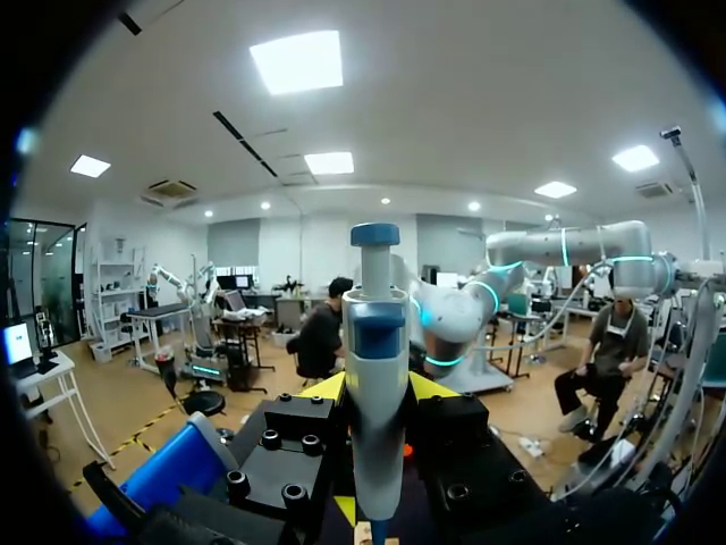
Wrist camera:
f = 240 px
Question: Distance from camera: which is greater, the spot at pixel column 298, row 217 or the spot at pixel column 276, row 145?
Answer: The spot at pixel column 298, row 217.

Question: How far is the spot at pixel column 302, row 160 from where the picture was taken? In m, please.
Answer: Roughly 2.74 m.

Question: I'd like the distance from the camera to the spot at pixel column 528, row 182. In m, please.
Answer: Roughly 3.04 m.

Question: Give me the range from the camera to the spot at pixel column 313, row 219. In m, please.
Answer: Roughly 5.19 m.

